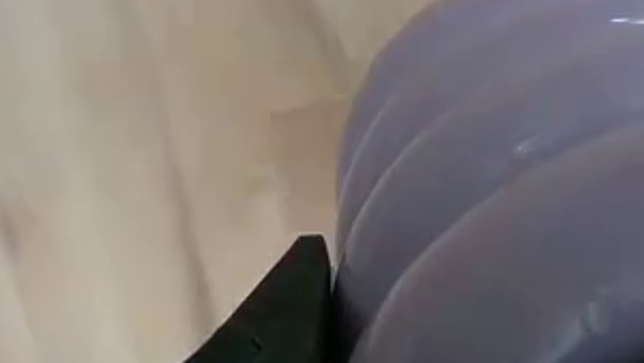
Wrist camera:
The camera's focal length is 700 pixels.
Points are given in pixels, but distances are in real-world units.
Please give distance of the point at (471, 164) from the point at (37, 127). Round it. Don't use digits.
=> Twenty-nine centimetres.
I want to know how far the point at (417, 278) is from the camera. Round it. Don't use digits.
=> Seven centimetres.
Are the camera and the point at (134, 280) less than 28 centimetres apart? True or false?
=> False.
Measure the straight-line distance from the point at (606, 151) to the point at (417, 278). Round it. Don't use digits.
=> Two centimetres.
